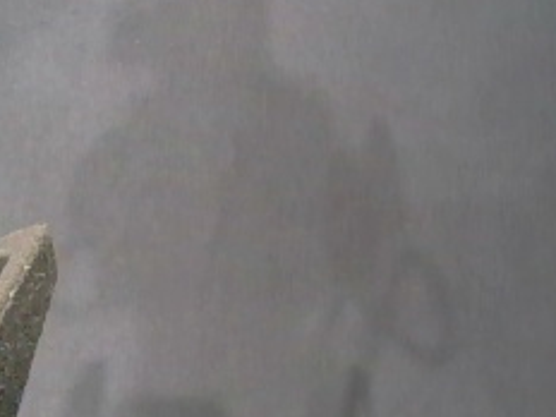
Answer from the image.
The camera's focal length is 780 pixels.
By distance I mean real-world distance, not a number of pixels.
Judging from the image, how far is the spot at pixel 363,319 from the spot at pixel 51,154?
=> Estimated: 0.136 meters.
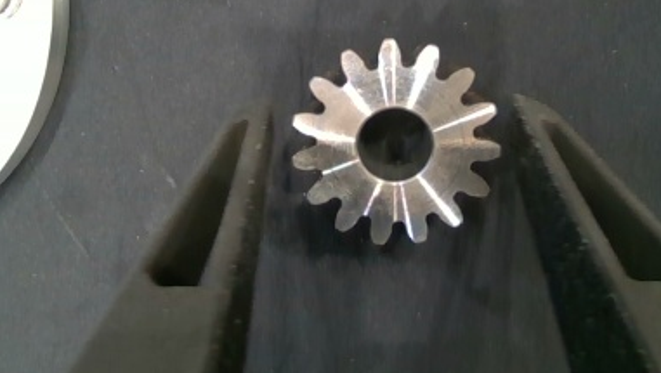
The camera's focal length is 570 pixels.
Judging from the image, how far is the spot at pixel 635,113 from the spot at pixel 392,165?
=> Estimated: 0.059 meters.
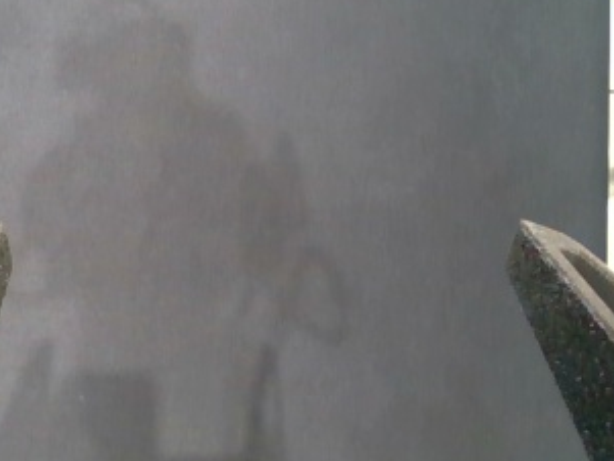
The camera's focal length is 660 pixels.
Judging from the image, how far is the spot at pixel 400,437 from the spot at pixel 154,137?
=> Estimated: 0.184 meters.
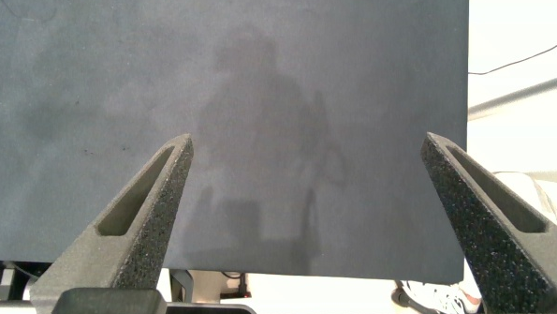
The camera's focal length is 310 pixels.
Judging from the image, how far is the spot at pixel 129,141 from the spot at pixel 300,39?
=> Estimated: 0.199 meters.
